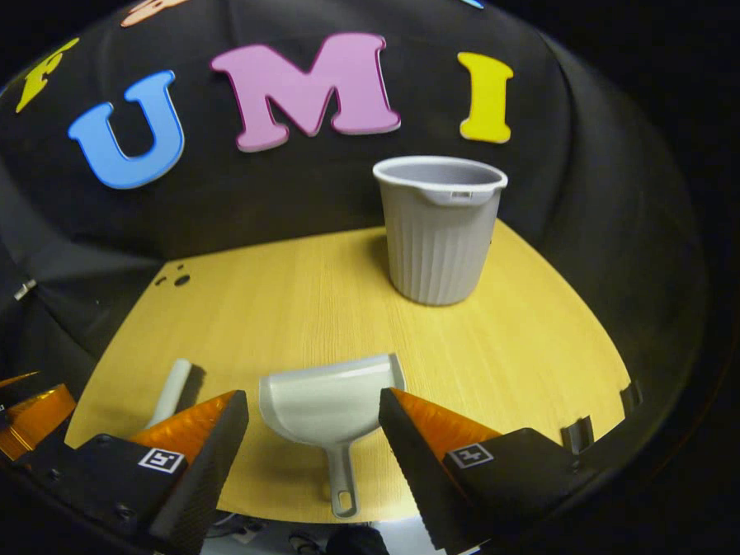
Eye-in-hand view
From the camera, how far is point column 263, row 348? I'd estimate 42.3 cm.
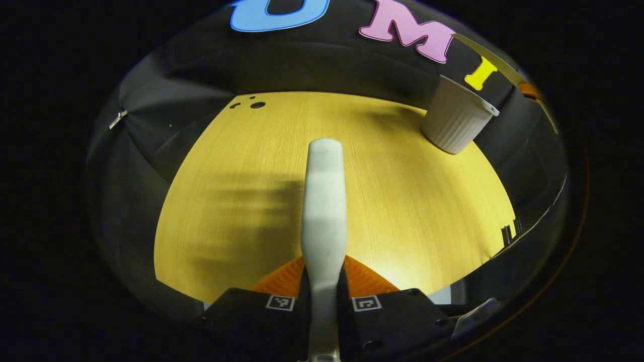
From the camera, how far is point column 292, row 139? I'd estimate 35.8 cm.
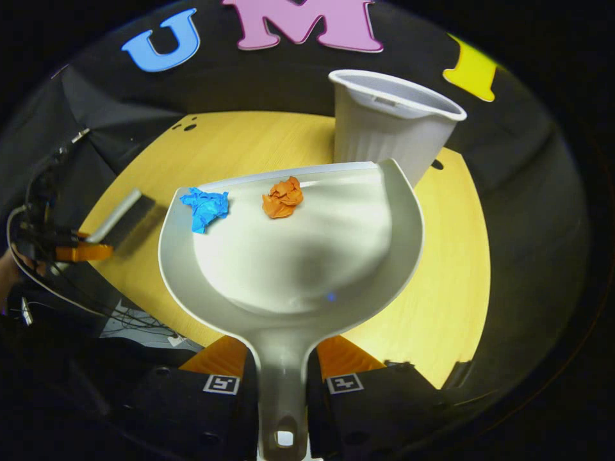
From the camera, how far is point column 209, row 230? I'd estimate 17.8 cm.
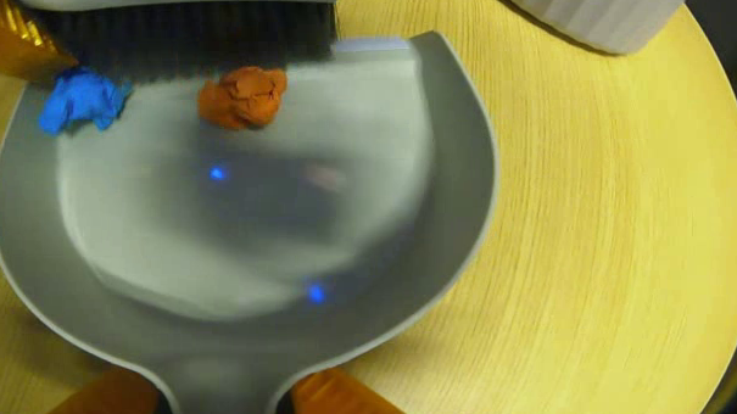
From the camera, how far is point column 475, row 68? I'd estimate 21.6 cm.
